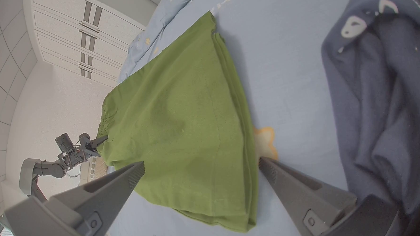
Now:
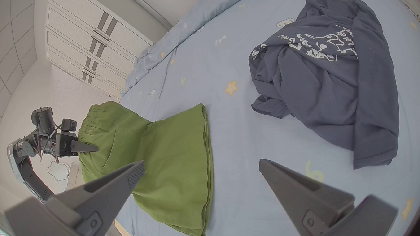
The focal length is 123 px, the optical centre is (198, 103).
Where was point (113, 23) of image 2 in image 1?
[98, 13]
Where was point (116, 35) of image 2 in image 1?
[104, 25]
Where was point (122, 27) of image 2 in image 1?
[108, 15]
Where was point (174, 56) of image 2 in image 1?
[159, 42]
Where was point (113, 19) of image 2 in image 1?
[98, 7]
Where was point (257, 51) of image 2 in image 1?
[360, 26]
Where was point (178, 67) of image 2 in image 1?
hidden
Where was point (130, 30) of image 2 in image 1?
[118, 16]
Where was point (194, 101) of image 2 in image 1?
hidden
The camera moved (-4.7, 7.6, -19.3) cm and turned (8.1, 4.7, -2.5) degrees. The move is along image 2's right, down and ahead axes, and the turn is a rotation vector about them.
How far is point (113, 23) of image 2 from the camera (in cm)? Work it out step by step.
Same point in image 1: (98, 13)
Lens distortion: too large to triangulate
Depth ≈ 98.4 cm
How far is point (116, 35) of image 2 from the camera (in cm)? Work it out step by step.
Same point in image 1: (104, 25)
Lens distortion: too large to triangulate
Depth ≈ 110.5 cm
